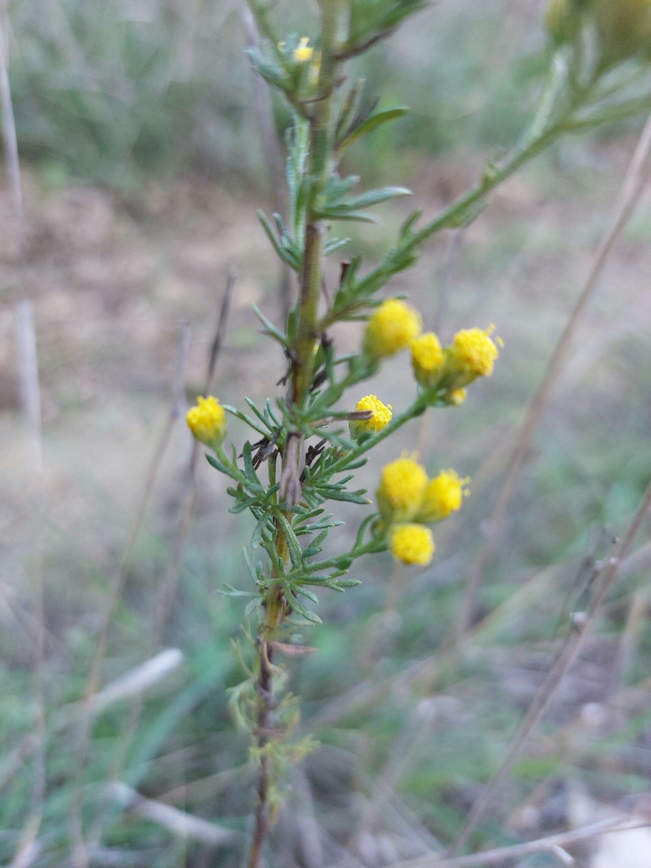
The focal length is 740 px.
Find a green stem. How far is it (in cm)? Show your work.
Position in the image: (486, 183)
Opposite edges: (319, 326), (588, 92)
Size in the image = √((588 − 319)² + (326 − 92)²) = 357 px
Real size ≈ 3.5 cm
Depth = focal length × real size ÷ size in the image = 740 × 3.5 ÷ 357 = 7.3 cm
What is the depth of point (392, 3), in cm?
6.9
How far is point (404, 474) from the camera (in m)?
0.091
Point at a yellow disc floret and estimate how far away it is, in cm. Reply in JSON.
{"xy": [401, 489], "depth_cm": 9.0}
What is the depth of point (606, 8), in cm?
6.8
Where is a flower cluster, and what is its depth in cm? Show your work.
Position in the image: (429, 351)
Opposite edges: (367, 324), (491, 373)
Size in the image = √((491 − 367)² + (373 − 324)²) = 133 px
Real size ≈ 1.5 cm
Depth = focal length × real size ÷ size in the image = 740 × 1.5 ÷ 133 = 8.3 cm
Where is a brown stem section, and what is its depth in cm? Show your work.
Position in the image: (295, 389)
Opposite edges: (252, 863), (338, 0)
Size in the image = √((338 − 252)² + (863 − 0)²) = 867 px
Real size ≈ 9.3 cm
Depth = focal length × real size ÷ size in the image = 740 × 9.3 ÷ 867 = 7.9 cm
